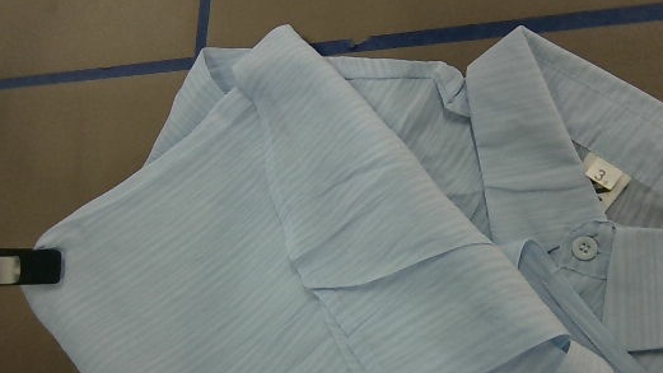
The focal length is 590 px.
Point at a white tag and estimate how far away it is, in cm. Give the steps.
Location: (608, 180)
Opposite edges: (585, 170), (619, 194)
Span in the image = √((619 - 585)² + (194 - 170)²) = 42 px
Actual span ≈ 2.1 cm
Depth = focal length · actual span / span in the image = 590 · 2.1 / 42 = 29.5 cm
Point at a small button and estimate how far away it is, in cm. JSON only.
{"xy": [583, 247], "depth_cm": 31.0}
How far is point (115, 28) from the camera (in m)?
0.472
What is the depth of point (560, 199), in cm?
31.7
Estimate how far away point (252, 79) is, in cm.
39.8
